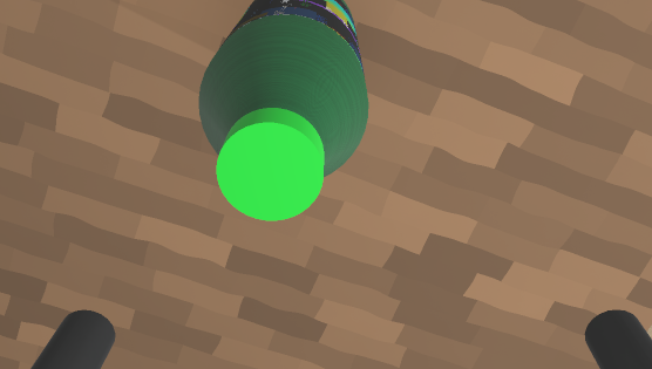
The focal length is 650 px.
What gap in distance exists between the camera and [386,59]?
0.361 meters

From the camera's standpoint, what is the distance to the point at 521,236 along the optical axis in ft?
1.336

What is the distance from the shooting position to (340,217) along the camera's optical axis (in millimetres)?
402

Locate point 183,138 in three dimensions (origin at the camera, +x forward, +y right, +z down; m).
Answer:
(0.381, -0.084, -0.027)

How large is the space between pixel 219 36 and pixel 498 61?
0.157 metres

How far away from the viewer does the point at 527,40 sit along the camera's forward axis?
1.168 feet

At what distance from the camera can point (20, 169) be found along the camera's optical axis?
15.36 inches

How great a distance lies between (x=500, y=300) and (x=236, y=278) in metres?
0.174

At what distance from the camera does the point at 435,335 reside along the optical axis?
0.439 metres

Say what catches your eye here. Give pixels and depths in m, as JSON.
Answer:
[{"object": "bottle", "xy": [285, 81], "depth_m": 0.202}]

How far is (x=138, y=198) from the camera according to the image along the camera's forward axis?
0.398 meters

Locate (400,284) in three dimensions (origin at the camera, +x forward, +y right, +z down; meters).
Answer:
(0.423, 0.048, 0.065)

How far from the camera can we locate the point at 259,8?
0.264m

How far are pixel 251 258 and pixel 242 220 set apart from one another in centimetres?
2.7
